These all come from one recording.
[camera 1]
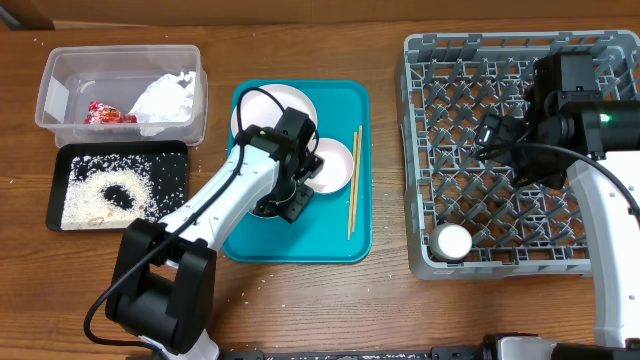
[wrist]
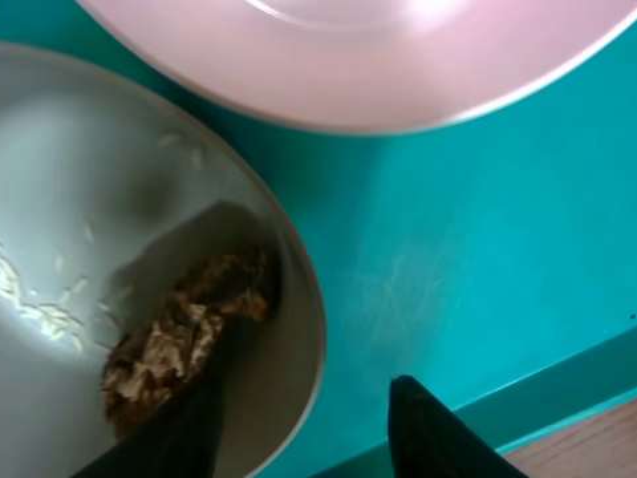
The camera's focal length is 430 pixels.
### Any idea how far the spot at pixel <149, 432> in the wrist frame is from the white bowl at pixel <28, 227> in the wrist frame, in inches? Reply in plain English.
The real-world distance between the spot at pixel <149, 432> in the wrist frame and the white bowl at pixel <28, 227> in the wrist frame is approximately 3.5 inches.

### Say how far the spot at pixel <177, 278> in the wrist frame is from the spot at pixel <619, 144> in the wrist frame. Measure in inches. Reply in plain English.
Going straight from the spot at pixel <177, 278> in the wrist frame to the spot at pixel <619, 144> in the wrist frame covers 5.4 inches.

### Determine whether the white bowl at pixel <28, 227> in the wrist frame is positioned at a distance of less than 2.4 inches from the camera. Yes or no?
no

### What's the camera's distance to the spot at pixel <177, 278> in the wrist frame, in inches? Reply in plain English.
Along the camera's viewing axis, the spot at pixel <177, 278> in the wrist frame is 5.1 inches out.

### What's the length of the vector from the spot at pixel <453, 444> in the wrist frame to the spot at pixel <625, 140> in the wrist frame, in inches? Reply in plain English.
As the crow flies, the spot at pixel <453, 444> in the wrist frame to the spot at pixel <625, 140> in the wrist frame is 4.4 inches.

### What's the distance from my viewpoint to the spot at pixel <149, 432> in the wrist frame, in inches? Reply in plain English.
The scene depth at the spot at pixel <149, 432> in the wrist frame is 2.6 inches.

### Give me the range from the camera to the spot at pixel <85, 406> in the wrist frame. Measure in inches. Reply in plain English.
Measured from the camera, the spot at pixel <85, 406> in the wrist frame is 5.2 inches away.

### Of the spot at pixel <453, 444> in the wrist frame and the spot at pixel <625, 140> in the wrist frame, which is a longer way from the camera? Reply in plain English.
Seen from the camera, of the spot at pixel <453, 444> in the wrist frame and the spot at pixel <625, 140> in the wrist frame the further one is the spot at pixel <625, 140> in the wrist frame.

